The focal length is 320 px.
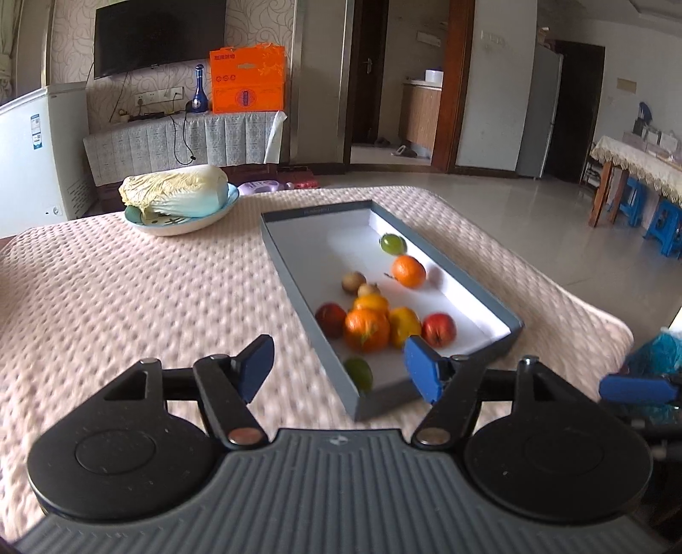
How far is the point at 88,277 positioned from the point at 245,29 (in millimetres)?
2000

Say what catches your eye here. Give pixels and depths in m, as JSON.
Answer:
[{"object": "pink dimpled tablecloth", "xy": [128, 298], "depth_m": 0.310}]

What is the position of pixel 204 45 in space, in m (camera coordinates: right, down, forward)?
(-0.846, -1.381, 1.492)

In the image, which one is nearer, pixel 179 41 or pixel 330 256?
pixel 330 256

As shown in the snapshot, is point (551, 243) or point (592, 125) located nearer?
point (551, 243)

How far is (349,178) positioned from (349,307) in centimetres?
207.7

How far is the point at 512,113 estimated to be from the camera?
94.76 inches

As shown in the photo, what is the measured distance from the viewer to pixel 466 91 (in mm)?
2200

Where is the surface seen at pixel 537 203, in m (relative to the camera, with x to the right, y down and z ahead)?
(1.681, -0.549, 2.312)

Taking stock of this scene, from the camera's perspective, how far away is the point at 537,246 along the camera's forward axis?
5.381ft

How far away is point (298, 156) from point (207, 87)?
0.810 m

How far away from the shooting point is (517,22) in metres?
1.873

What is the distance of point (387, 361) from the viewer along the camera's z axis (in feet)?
0.863

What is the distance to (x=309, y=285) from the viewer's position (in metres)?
0.352

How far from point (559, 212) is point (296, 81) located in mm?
2284

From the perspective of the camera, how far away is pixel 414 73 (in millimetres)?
3092

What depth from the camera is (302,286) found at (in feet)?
1.143

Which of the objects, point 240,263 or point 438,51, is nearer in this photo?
point 240,263
